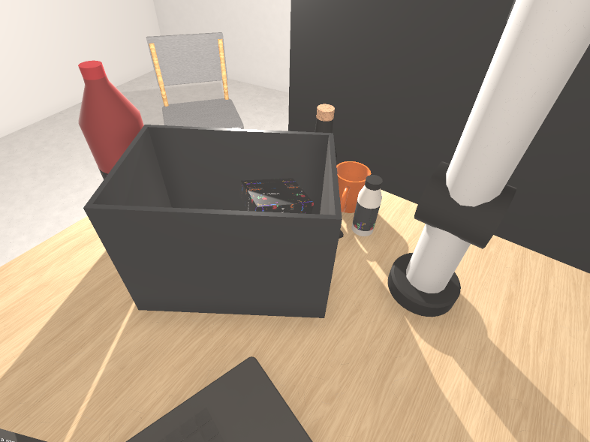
Prompt: Work out how far the bottle located at 368,206 is from the camera's viewpoint.
Response: About 24.5 inches from the camera.

Prompt: I need to know: is point 587,234 nearer the camera than the mug located at 349,187 is? Reply YES or NO.
Response: NO.

Prompt: So how far away from us is point 194,201 in this picture?
Response: Its depth is about 24.9 inches.

